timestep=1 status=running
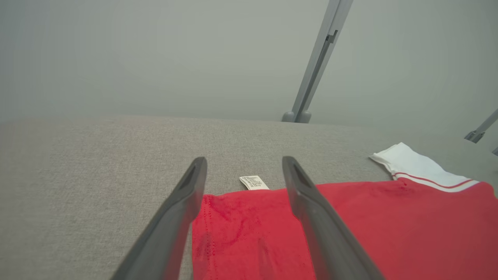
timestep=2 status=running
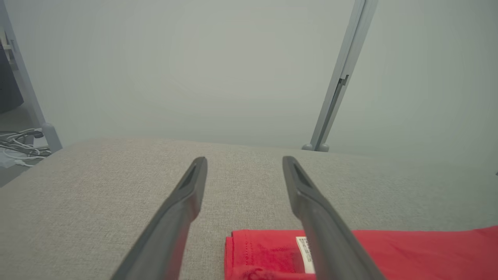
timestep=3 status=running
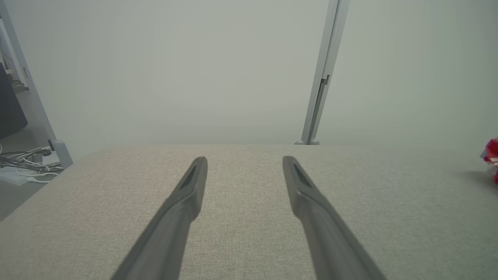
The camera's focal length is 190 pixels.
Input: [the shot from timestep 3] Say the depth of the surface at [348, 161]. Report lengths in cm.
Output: about 41.5cm
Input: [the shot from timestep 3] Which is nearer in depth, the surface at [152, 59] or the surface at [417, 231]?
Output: the surface at [417, 231]
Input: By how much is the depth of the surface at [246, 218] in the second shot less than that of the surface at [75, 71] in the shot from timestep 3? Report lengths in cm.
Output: 36.5cm
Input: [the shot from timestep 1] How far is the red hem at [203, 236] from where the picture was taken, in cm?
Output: about 16.2cm
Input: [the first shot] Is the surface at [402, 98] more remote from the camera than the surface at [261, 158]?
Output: yes
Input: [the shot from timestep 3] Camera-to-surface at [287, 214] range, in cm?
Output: about 26.7cm
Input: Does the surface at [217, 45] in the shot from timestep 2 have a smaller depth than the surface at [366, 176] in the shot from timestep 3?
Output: no
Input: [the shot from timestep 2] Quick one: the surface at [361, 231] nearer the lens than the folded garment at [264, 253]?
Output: no
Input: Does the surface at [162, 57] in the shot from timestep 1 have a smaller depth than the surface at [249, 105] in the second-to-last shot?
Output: yes
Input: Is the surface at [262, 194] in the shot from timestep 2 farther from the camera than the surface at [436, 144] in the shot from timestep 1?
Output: no
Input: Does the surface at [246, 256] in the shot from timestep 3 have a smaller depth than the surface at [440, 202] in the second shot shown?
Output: yes
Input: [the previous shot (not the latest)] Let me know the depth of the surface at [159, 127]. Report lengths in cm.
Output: about 67.2cm
